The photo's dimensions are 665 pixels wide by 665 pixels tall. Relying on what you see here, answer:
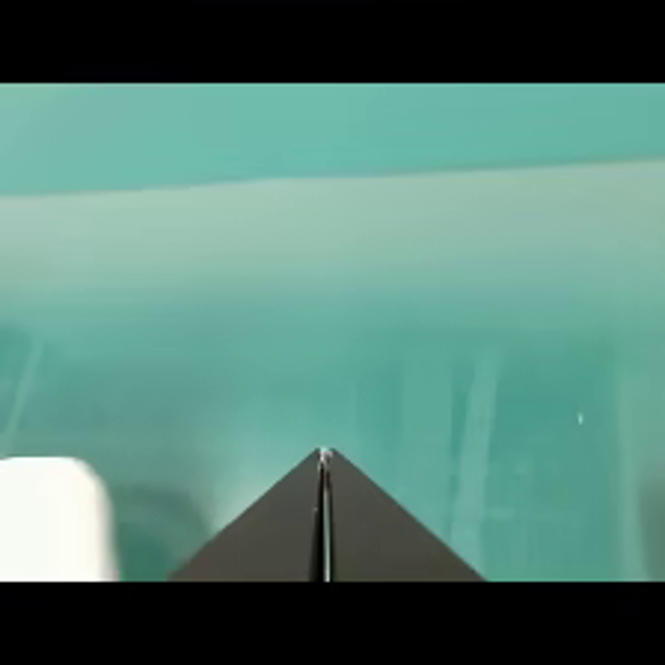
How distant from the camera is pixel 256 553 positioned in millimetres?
111

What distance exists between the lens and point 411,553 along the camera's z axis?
113 millimetres

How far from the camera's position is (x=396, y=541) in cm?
11.8

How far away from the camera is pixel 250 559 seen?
10.9 centimetres

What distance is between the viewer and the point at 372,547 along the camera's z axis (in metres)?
0.116

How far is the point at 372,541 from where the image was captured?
0.387 ft
